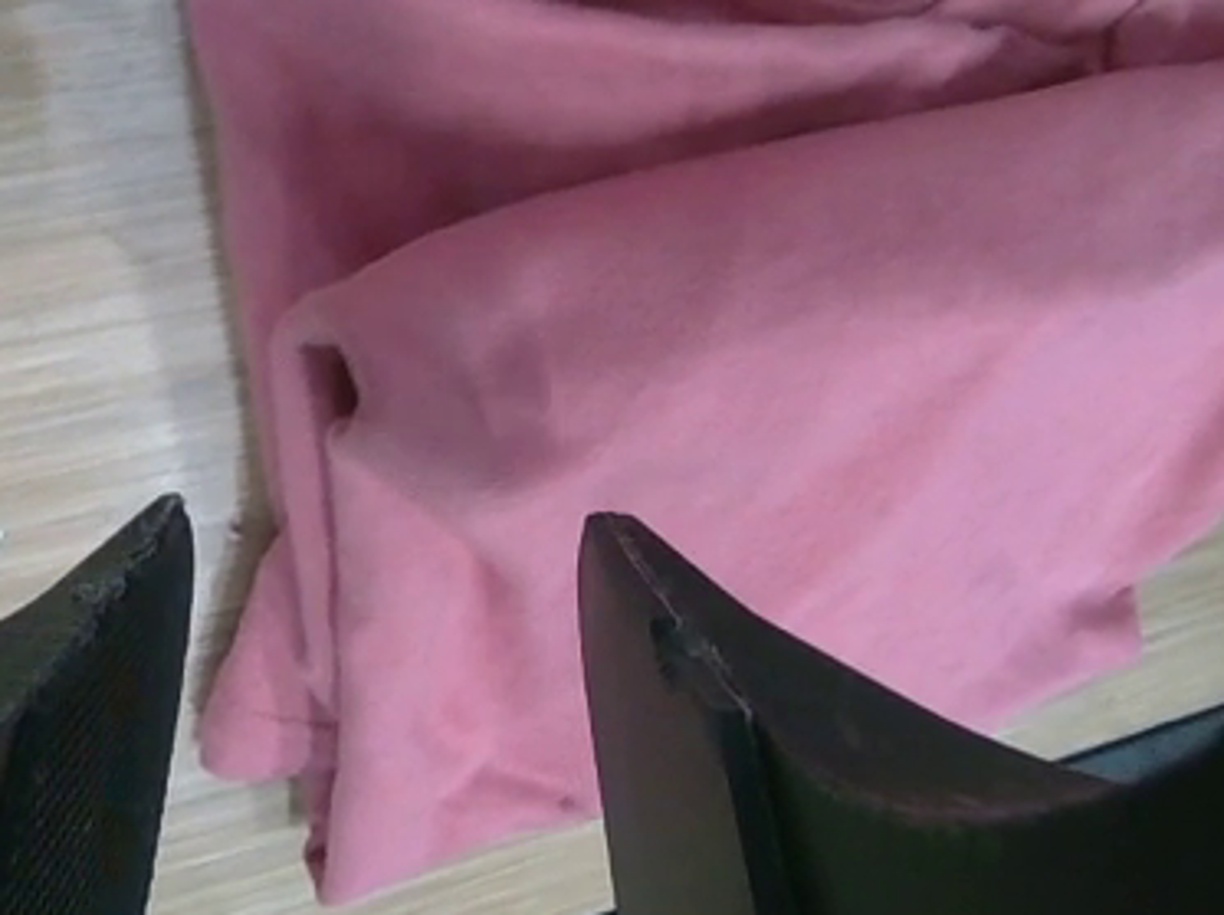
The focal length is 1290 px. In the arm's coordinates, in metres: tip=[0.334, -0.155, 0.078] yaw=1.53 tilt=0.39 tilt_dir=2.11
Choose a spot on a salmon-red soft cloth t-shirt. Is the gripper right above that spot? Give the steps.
Salmon-red soft cloth t-shirt: pixel (884, 224)
Where the gripper would land: (318, 356)
Gap right in the picture ≈ 0.078 m
Gap up in the picture ≈ 0.012 m
Picture right, in the arm's axes = (cos(yaw), sin(yaw)) = (cos(1.53), sin(1.53)) = (0.041, 0.999)
Picture up, in the arm's axes = (-sin(yaw), cos(yaw)) = (-0.999, 0.041)
Move = gap right × picture right + gap up × picture up = 0.078 × (0.041, 0.999) + 0.012 × (-0.999, 0.041) = (-0.009, 0.078) m
Goal = tip + move = (0.334, -0.155) + (-0.009, 0.078) = (0.325, -0.077) m
Distance to move = √((-0.009)² + 0.078²) = 0.079 m
Lined up (within 0.02 m)? 0.079 ≥ 0.02, so no
